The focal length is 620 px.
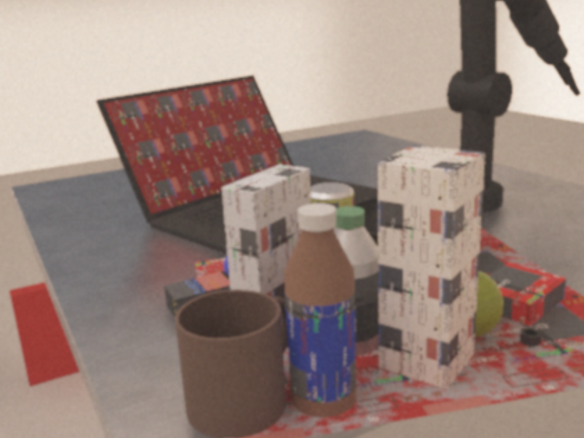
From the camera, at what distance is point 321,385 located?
1.678ft

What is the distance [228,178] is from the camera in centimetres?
111.3

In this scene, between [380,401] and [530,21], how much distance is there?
28.62 inches

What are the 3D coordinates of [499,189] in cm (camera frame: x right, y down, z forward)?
(33.3, -4.7, 98.6)

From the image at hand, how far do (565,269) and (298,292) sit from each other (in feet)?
1.45

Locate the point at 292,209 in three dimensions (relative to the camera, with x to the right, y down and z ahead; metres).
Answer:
(0.001, -0.010, 0.629)

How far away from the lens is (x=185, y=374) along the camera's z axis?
50.3 centimetres

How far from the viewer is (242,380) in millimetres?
485

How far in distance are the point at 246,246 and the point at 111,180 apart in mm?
769

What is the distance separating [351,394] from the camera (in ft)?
1.73

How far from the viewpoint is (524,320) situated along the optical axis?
649 millimetres

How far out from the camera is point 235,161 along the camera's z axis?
113.4 cm

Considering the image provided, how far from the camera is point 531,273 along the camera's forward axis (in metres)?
0.71

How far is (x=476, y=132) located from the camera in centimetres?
96.0

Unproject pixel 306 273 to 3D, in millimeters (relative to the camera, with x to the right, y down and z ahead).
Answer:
(11, 43, 484)
